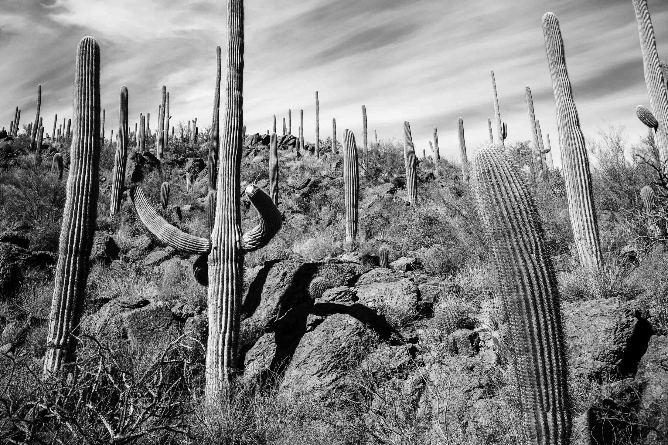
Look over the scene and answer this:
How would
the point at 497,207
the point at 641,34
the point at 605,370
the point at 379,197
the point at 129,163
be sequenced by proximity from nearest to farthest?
the point at 497,207
the point at 605,370
the point at 641,34
the point at 379,197
the point at 129,163

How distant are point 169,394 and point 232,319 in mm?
1247

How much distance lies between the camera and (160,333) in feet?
22.5

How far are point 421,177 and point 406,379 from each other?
52.7 ft

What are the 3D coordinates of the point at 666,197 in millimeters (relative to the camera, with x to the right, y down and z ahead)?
(4288, -325, 5445)

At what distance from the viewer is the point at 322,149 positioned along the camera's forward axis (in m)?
31.5

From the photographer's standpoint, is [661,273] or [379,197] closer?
[661,273]

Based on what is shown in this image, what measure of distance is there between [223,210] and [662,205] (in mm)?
6189

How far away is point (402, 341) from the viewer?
6121 mm

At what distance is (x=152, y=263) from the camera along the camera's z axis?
405 inches

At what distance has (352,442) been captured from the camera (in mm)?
4711

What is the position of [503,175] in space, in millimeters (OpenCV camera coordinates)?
(1521, -425, 3785)

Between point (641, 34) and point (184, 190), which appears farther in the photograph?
point (184, 190)

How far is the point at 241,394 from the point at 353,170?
7.27 m

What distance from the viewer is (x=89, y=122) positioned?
6.61 meters

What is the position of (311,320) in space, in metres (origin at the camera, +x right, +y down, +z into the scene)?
(-0.36, 1.53, 6.58)

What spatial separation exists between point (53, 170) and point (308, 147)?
18982 millimetres

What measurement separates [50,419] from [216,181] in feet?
23.2

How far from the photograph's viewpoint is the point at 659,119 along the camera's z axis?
31.6 ft

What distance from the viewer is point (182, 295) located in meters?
8.42

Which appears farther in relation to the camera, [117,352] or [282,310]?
[282,310]

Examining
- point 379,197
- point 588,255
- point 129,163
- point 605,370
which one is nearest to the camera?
point 605,370

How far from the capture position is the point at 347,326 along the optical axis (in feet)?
20.2
